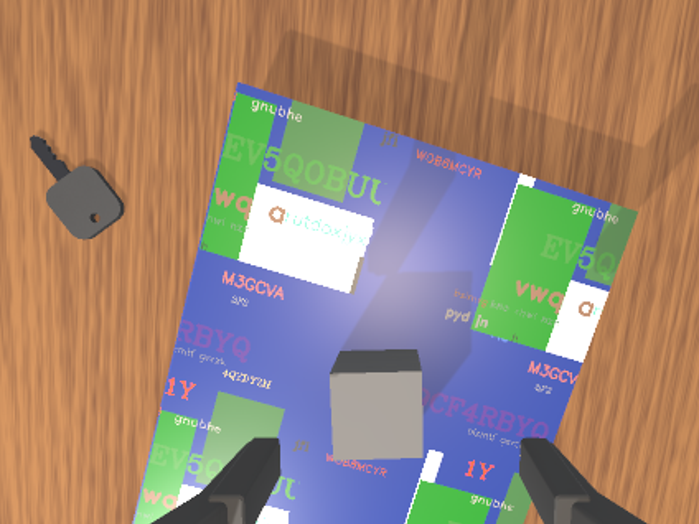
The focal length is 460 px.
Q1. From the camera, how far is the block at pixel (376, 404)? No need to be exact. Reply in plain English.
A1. I'd estimate 6 inches.

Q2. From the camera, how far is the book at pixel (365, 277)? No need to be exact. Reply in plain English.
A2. I'd estimate 7 inches.

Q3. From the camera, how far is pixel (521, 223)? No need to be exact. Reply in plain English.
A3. I'd estimate 7 inches.

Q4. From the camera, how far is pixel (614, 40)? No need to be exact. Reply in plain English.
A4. I'd estimate 7 inches.

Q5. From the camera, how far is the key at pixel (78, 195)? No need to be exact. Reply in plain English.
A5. I'd estimate 8 inches.

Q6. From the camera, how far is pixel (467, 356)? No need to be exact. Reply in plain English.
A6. I'd estimate 7 inches.

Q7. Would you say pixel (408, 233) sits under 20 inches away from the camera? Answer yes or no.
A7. Yes.

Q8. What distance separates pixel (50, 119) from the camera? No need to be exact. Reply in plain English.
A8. 8 inches, roughly.

